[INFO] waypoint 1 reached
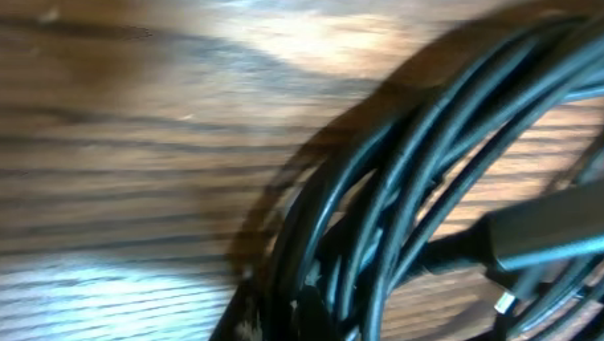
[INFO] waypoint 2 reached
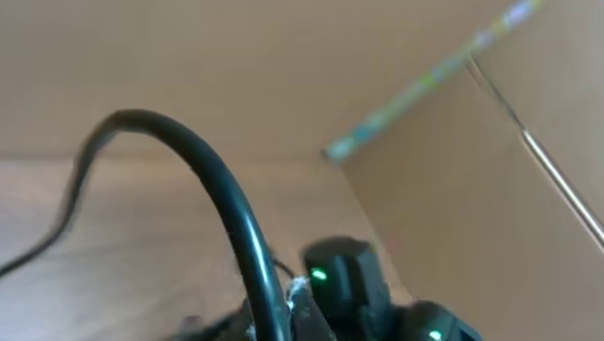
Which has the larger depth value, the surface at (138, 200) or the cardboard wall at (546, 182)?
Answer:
The cardboard wall at (546, 182).
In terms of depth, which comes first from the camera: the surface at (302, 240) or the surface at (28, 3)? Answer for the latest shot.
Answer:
The surface at (28, 3).
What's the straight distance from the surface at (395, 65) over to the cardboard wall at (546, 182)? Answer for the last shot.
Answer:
Approximately 15.8 inches.
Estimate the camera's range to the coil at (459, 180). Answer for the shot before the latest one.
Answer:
Approximately 3.7 inches.
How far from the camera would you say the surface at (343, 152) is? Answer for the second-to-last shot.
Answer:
Approximately 3.4 inches.
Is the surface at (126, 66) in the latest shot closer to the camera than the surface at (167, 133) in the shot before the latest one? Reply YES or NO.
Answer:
NO.
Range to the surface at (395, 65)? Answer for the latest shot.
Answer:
Approximately 36.6 inches.
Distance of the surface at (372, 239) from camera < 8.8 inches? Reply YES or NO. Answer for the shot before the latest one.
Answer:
YES.
